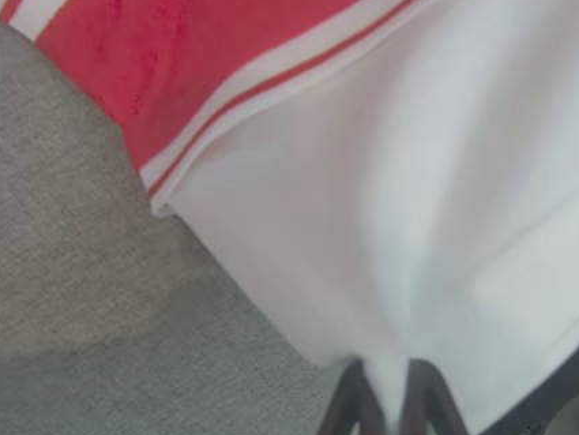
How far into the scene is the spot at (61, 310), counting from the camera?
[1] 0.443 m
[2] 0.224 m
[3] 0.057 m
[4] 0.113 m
[2]
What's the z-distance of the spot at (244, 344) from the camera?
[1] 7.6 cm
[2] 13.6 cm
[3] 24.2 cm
[3]
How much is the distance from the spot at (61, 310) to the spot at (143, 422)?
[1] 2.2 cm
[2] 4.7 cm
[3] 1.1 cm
[2]
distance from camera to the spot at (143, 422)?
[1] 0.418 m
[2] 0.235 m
[2]
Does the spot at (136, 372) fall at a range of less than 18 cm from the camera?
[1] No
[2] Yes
[1]
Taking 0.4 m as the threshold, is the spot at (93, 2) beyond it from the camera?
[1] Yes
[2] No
[2]
